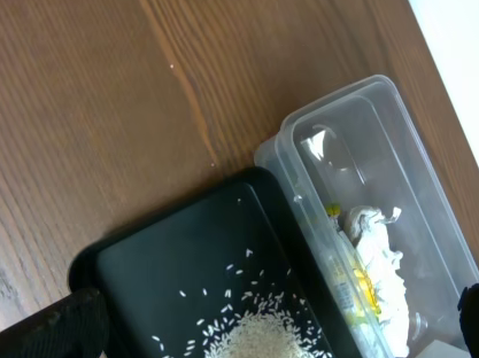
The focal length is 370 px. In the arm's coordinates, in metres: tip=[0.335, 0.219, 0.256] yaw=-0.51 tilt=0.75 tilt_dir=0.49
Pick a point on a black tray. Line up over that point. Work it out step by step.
Black tray: pixel (169, 257)
Where the gripper would land: (143, 252)
Gap right in the image: about 0.024 m
Gap up in the image: about -0.005 m
Image right, in the arm's axes = (cos(yaw), sin(yaw)) = (cos(-0.51), sin(-0.51)) = (0.873, -0.488)
Image up, in the arm's axes = (-sin(yaw), cos(yaw)) = (0.488, 0.873)
Move = gap right * image right + gap up * image up = 0.024 * (0.873, -0.488) + (-0.005) * (0.488, 0.873) = (0.019, -0.016) m
Target = tip + move = (0.335, 0.219) + (0.019, -0.016) = (0.354, 0.203) m
Distance to move = sqrt(0.019^2 + (-0.016)^2) = 0.025 m
Lined up already (within 0.02 m)? 0.025 >= 0.02, so no
